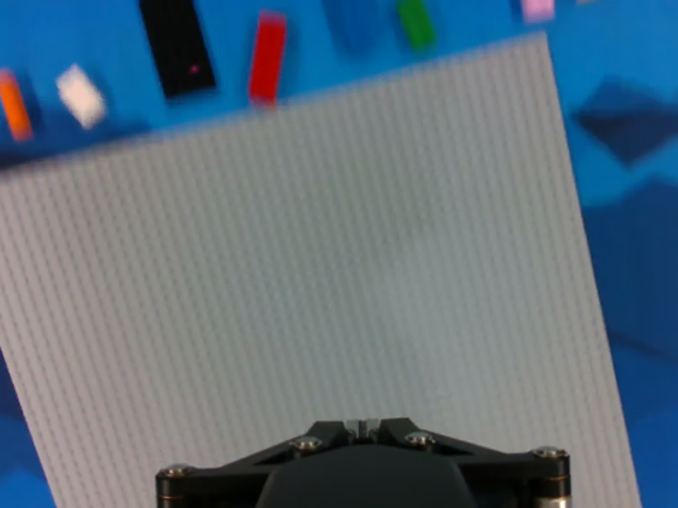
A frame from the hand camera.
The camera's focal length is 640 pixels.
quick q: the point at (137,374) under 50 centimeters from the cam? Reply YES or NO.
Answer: YES
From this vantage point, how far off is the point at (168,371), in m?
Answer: 0.420
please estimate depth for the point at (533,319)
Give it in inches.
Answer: 16.3
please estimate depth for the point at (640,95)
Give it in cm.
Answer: 39.9
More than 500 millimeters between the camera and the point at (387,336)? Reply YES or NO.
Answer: NO
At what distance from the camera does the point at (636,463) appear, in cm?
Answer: 42.6
